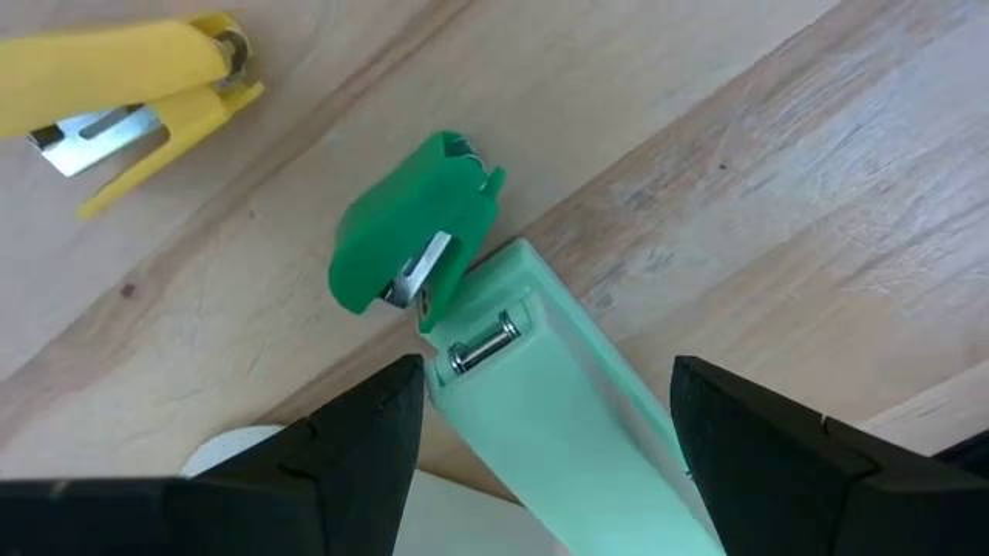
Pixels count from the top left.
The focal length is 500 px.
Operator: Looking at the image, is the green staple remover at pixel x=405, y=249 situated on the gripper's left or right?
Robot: left
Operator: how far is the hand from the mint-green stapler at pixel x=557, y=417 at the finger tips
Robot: 16mm
